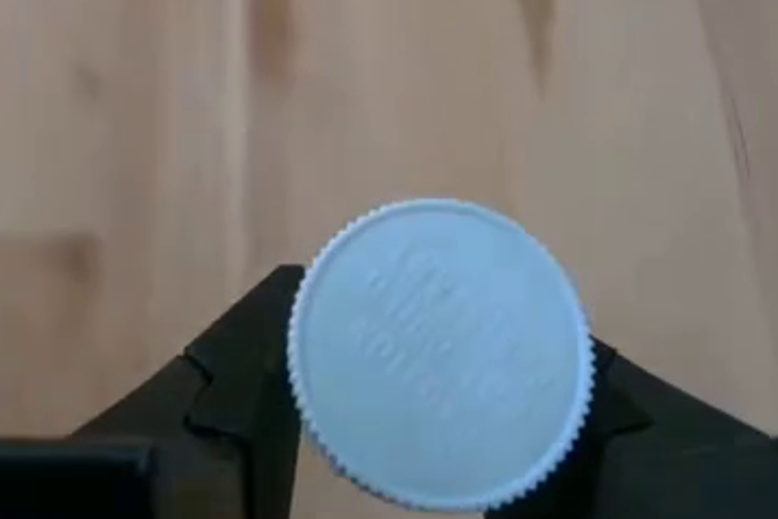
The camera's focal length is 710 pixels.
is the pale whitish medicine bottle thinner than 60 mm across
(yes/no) yes
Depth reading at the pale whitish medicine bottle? 68 mm
